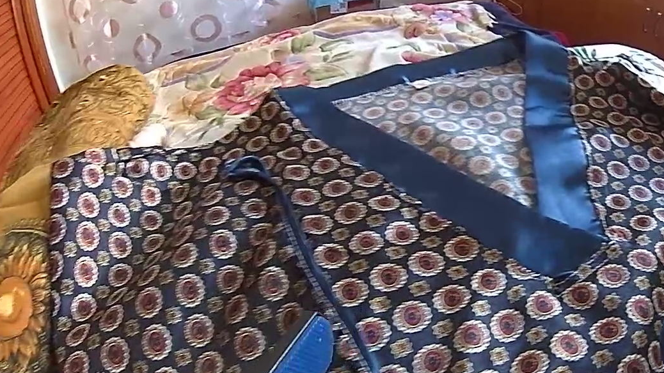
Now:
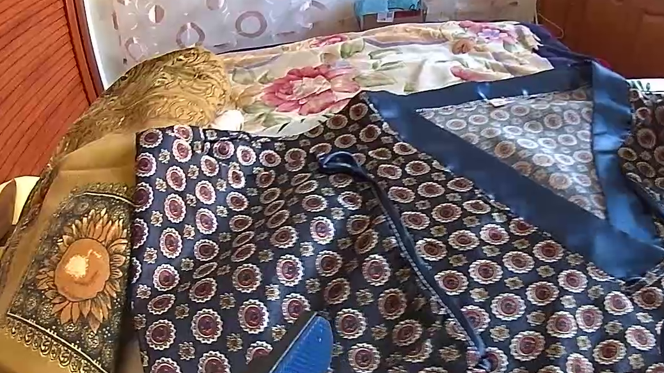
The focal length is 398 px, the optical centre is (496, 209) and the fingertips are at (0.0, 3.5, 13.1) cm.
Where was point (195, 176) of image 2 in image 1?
[108, 200]
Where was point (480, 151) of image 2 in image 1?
[395, 139]
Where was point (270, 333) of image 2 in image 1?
[174, 357]
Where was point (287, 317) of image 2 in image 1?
[190, 339]
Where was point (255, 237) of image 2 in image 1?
[161, 258]
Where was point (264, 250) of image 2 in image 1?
[165, 271]
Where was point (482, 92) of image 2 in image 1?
[405, 75]
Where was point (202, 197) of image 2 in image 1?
[115, 220]
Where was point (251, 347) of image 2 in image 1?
out of view
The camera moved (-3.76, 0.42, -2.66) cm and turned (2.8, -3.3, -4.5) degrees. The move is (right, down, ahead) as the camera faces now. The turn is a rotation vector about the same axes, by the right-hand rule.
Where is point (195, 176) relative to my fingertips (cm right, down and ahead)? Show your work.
In image 1: (108, 200)
Lens distortion: too large to triangulate
Depth by eye ≈ 18.6 cm
Right of the camera ≈ -17.9 cm
Down from the camera ≈ -1.9 cm
Offset = (right, down, depth) - fingertips = (-17.9, -1.9, 18.6) - (0.0, 3.5, 13.1) = (-17.9, -5.4, 5.5) cm
Would closing now pinch that exact spot? no
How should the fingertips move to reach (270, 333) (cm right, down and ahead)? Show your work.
In image 1: (174, 357)
Lens distortion: too large to triangulate
Depth by eye ≈ 15.3 cm
Right of the camera ≈ -10.3 cm
Down from the camera ≈ 5.6 cm
Offset = (right, down, depth) - fingertips = (-10.3, 5.6, 15.3) - (0.0, 3.5, 13.1) = (-10.3, 2.1, 2.2) cm
Would closing now pinch that exact spot? no
